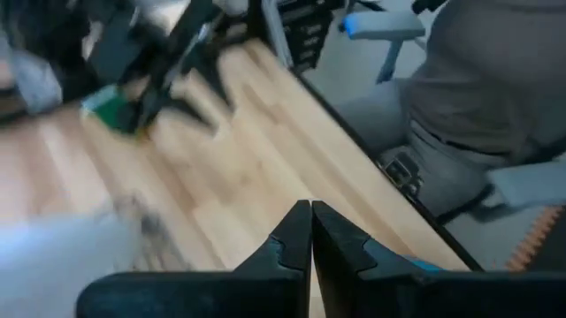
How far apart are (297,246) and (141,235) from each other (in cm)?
40.7

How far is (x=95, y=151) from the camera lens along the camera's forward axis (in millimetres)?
454

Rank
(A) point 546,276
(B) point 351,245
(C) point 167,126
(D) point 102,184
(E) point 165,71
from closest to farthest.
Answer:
1. (A) point 546,276
2. (B) point 351,245
3. (E) point 165,71
4. (D) point 102,184
5. (C) point 167,126

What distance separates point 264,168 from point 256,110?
0.122 m

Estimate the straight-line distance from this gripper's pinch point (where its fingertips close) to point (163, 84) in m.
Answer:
0.284

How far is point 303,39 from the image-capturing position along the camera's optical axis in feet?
2.364

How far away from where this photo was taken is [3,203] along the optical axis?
393mm

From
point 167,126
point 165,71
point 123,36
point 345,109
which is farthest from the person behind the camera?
point 345,109

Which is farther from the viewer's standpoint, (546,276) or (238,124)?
(238,124)

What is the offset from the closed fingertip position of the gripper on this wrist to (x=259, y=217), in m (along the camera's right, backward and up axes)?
(-0.051, -0.343, -0.069)

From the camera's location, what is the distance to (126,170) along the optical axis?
0.448 metres

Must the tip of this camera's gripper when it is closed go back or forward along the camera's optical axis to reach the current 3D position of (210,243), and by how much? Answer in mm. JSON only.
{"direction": "forward", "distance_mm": 311}

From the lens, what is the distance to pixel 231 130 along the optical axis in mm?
518

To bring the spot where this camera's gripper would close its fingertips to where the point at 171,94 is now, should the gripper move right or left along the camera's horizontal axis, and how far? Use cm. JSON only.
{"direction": "left", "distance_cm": 14.4}

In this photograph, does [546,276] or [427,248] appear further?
[427,248]

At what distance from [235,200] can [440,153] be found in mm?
459

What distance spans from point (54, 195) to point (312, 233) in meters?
0.475

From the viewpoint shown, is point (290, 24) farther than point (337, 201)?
Yes

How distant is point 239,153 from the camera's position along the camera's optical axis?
1.639 feet

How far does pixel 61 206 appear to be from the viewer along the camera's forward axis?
40.6cm

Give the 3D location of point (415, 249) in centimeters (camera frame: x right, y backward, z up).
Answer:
(21.7, -47.7, -14.7)

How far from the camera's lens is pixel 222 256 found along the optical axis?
1.362ft

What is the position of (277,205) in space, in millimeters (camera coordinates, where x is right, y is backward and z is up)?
(-13, -467, -71)

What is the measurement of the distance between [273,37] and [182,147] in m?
0.302

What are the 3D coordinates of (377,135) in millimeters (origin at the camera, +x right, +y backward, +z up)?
(189, -589, 54)

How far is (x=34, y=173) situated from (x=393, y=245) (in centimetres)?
56.8

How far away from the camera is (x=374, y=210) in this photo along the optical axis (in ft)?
1.625
